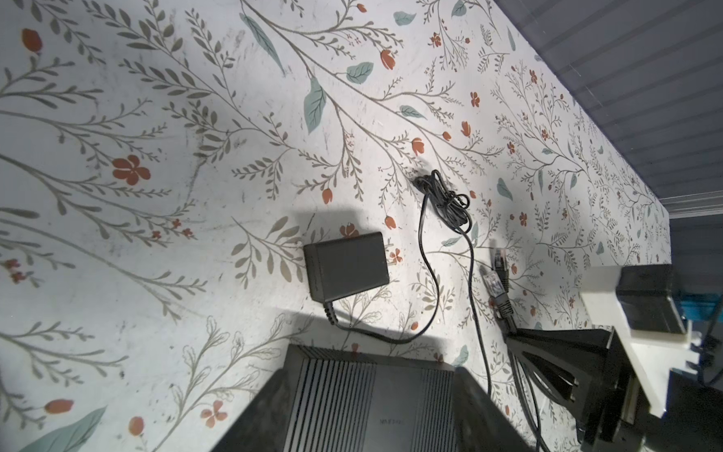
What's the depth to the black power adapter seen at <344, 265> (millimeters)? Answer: About 172 mm
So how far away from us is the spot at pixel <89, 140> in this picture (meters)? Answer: About 0.138 m
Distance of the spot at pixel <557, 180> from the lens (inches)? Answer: About 14.8 in
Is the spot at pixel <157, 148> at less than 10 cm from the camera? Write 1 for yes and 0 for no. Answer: 0
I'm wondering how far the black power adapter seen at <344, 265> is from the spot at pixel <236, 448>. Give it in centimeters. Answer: About 11.3 cm
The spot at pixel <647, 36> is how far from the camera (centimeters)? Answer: About 36.5 cm
